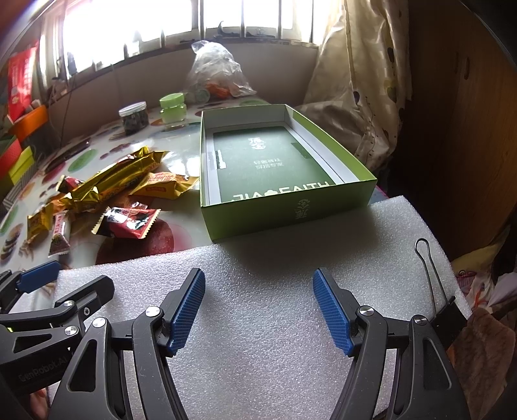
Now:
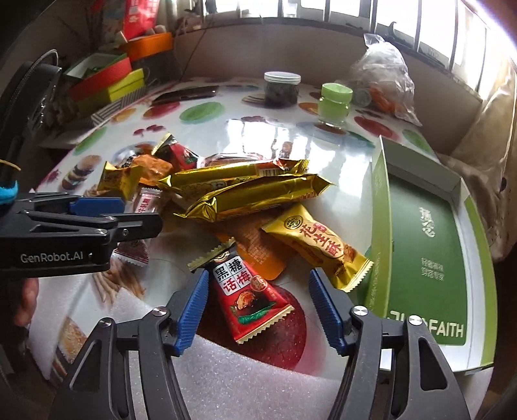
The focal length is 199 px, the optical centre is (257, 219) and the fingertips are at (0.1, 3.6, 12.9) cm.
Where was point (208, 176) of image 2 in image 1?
[91, 183]
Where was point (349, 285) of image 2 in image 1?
[186, 191]
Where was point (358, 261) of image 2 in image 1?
[192, 179]
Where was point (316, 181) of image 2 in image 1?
[155, 155]
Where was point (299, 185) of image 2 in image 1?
[144, 161]
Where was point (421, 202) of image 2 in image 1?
[252, 135]
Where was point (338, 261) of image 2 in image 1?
[173, 181]
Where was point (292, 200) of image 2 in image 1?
[143, 172]
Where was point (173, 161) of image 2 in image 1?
[70, 190]
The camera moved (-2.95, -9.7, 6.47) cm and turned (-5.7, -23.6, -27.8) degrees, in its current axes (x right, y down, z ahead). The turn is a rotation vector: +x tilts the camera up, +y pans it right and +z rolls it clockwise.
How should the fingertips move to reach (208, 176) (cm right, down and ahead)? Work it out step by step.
In image 1: (91, 183)
Lens distortion: too large to triangulate
Depth: about 15.8 cm
Right of the camera: about -4.0 cm
Down from the camera: about -3.6 cm
From the fingertips = (right, down, depth) - fingertips = (-4.0, -3.6, 15.8) - (0.1, 3.6, 12.9) = (-4.1, -7.2, 2.9) cm
Would closing now pinch that exact spot? no
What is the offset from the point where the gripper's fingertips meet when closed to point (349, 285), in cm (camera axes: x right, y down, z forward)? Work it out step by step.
In image 1: (186, 191)
Lens distortion: too large to triangulate
Depth: about 11.5 cm
Right of the camera: about 6.0 cm
Down from the camera: about 4.2 cm
From the fingertips = (right, down, depth) - fingertips = (6.0, 4.2, 11.5) - (0.1, 3.6, 12.9) = (5.9, 0.6, -1.4) cm
Would closing now pinch that exact spot? no
